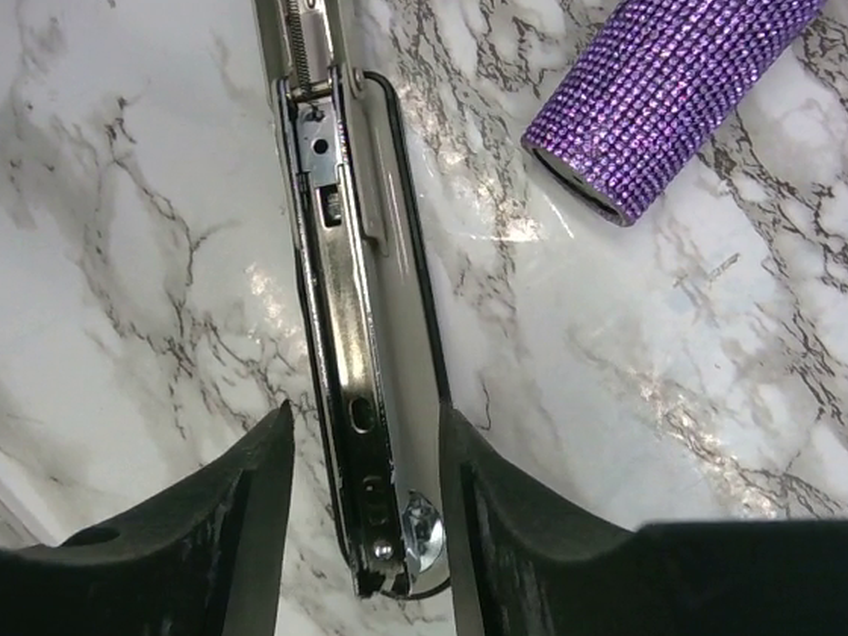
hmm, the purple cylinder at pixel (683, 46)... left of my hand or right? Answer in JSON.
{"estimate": "right"}
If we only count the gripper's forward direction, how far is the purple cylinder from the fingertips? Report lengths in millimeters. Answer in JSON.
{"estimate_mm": 51}
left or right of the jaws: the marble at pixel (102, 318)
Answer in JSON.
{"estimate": "left"}
